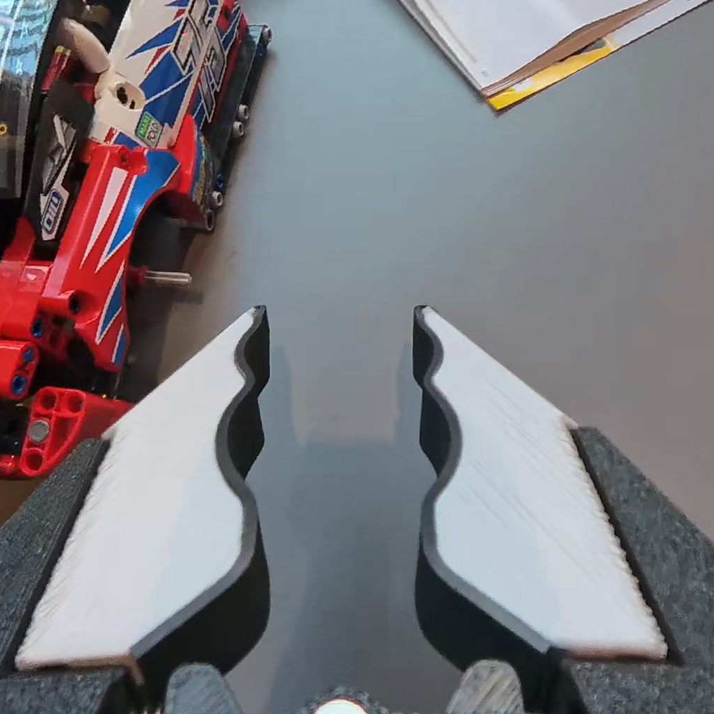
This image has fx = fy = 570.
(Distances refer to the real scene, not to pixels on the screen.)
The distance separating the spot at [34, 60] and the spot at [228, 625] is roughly 15.7 centimetres.
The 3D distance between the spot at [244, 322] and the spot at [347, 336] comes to 6.9 centimetres.
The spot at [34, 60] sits 15.2 centimetres from the camera.
